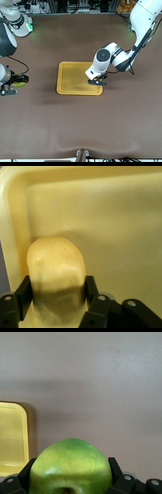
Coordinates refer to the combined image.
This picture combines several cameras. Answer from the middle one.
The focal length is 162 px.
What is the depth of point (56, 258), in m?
0.14
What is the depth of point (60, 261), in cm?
13.4
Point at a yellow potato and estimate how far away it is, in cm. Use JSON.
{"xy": [56, 274], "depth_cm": 13.1}
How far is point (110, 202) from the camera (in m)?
0.19
